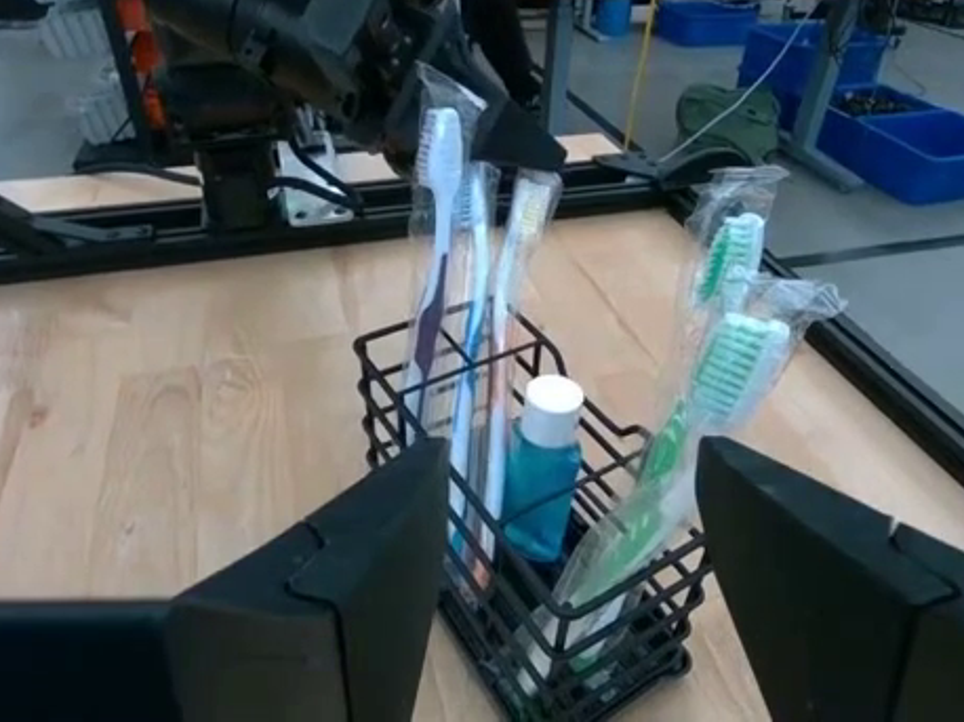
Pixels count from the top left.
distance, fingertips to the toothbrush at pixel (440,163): 17 cm
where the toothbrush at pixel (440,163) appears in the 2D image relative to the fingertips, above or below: above
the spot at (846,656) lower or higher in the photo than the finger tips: lower
